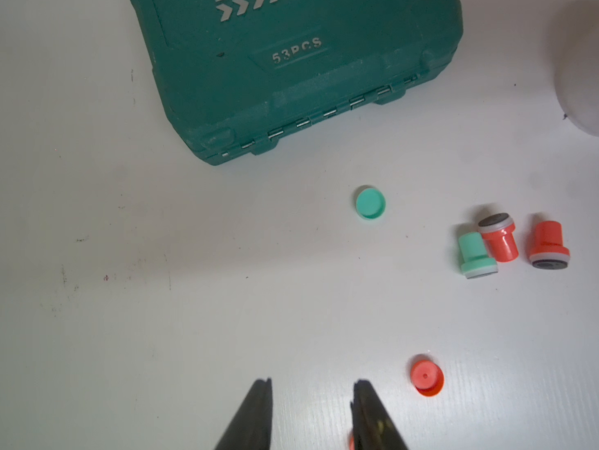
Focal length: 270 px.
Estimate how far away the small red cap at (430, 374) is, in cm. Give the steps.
Real span: about 2.6 cm
Edges: (415, 386), (440, 368)
Span in pixels = sqrt((440 - 415)^2 + (386 - 368)^2) = 31 px
Distance from the camera = focal length * real span / span in pixels = 270 * 2.6 / 31 = 22.6 cm
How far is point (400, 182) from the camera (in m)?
0.253
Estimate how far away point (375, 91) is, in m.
0.229
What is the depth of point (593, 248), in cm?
24.6
